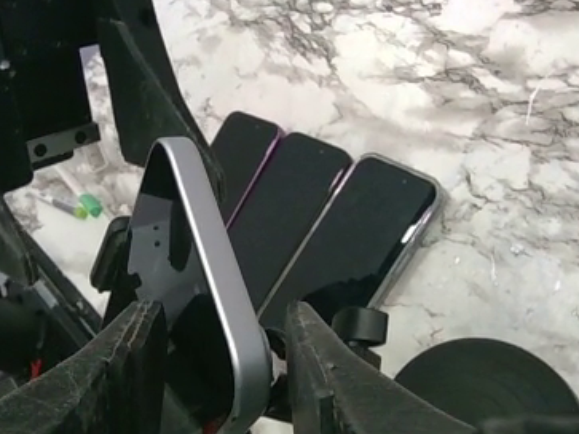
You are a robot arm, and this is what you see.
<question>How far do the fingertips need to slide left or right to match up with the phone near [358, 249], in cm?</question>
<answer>right: 8 centimeters</answer>
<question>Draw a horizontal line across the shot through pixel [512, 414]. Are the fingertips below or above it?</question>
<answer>above</answer>
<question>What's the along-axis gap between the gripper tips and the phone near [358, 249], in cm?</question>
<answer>18 centimeters</answer>
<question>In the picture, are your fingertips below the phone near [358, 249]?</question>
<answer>yes</answer>
